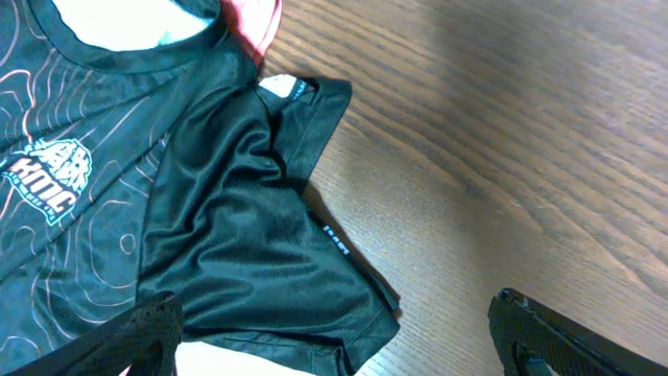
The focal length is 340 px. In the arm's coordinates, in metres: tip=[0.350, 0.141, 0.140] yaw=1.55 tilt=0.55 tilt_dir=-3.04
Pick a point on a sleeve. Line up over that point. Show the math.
Sleeve: pixel (262, 240)
Where the gripper would land: (350, 256)
Error right in the picture ≈ -0.063 m
Error up in the picture ≈ 0.009 m
Picture right, in the arm's axes = (cos(yaw), sin(yaw)) = (cos(1.55), sin(1.55)) = (0.021, 1.000)
Picture up, in the arm's axes = (-sin(yaw), cos(yaw)) = (-1.000, 0.021)
Move = error right × picture right + error up × picture up = -0.063 × (0.021, 1.000) + 0.009 × (-1.000, 0.021) = (-0.010, -0.063) m
Target = tip + move = (0.350, 0.141) + (-0.010, -0.063) = (0.340, 0.078) m
Length of the move = √((-0.010)² + (-0.063)²) = 0.064 m
Already lined up (within 0.02 m)? 0.064 ≥ 0.02, so no
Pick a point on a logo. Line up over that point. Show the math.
Logo: pixel (42, 178)
Where the gripper would land: (350, 256)
Error right in the picture ≈ -0.226 m
Error up in the picture ≈ 0.053 m
Picture right, in the arm's axes = (cos(yaw), sin(yaw)) = (cos(1.55), sin(1.55)) = (0.021, 1.000)
Picture up, in the arm's axes = (-sin(yaw), cos(yaw)) = (-1.000, 0.021)
Move = error right × picture right + error up × picture up = -0.226 × (0.021, 1.000) + 0.053 × (-1.000, 0.021) = (-0.058, -0.225) m
Target = tip + move = (0.350, 0.141) + (-0.058, -0.225) = (0.292, -0.084) m
Length of the move = √((-0.058)² + (-0.225)²) = 0.232 m
Already lined up (within 0.02 m)? 0.232 ≥ 0.02, so no
